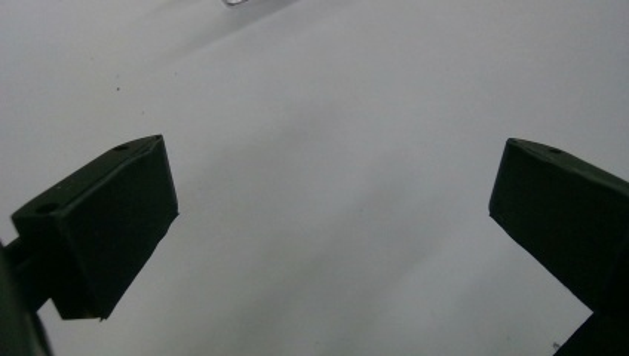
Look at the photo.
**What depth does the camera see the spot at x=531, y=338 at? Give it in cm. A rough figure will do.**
14 centimetres

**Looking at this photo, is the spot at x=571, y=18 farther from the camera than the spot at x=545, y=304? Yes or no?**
yes

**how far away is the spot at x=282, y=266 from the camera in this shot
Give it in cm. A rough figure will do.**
16 centimetres

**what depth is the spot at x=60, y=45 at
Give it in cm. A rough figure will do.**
25 centimetres

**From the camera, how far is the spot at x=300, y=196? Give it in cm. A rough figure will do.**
18 centimetres

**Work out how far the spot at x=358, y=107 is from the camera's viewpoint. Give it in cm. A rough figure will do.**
21 centimetres

